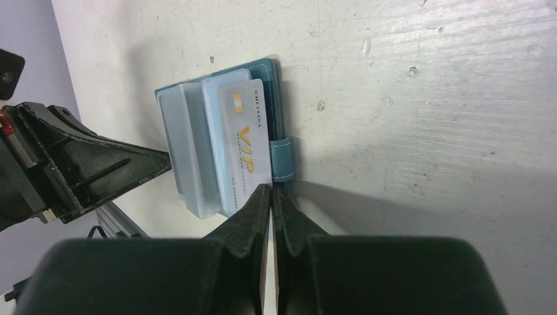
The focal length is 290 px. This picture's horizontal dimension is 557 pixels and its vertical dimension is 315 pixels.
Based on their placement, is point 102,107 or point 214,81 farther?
point 102,107

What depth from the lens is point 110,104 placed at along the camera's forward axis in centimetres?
39.7

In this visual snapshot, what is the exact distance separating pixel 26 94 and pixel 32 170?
466 millimetres

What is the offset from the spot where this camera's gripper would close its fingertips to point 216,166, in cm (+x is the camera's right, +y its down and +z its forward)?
(-3.8, -1.2, 4.7)

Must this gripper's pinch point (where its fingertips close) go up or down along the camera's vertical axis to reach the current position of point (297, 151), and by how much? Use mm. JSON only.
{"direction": "up", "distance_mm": 21}

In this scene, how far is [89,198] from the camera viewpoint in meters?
0.24

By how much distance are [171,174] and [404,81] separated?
0.24 metres

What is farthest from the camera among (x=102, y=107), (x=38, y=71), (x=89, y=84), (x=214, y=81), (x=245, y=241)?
(x=38, y=71)

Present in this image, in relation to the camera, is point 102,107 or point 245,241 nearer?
point 245,241

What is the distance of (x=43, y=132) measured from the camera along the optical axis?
23.1 centimetres

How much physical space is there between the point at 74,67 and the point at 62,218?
0.40 m

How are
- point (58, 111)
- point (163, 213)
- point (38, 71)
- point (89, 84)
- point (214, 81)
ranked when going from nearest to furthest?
point (214, 81)
point (58, 111)
point (163, 213)
point (89, 84)
point (38, 71)

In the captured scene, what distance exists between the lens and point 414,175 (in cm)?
10.9

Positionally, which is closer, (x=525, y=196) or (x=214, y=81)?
(x=525, y=196)

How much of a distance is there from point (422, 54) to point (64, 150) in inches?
10.72

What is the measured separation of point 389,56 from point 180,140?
0.522ft

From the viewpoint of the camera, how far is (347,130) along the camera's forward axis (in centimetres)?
12.6

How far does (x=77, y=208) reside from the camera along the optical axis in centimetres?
23.2

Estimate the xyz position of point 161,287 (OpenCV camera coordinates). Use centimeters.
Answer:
(-1.2, 1.4, 3.0)

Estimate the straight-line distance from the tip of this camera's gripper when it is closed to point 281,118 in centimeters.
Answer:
3.9

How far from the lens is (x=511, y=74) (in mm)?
81

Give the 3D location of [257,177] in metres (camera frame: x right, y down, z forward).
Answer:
(-0.011, 0.012, 0.161)

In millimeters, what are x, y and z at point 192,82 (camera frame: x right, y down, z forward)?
(-57, -51, 194)

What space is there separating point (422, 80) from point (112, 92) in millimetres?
389

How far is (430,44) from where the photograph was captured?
0.310ft

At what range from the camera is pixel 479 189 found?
3.68 inches

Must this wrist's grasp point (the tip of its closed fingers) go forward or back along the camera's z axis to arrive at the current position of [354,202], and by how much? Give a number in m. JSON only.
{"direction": "back", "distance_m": 0.018}
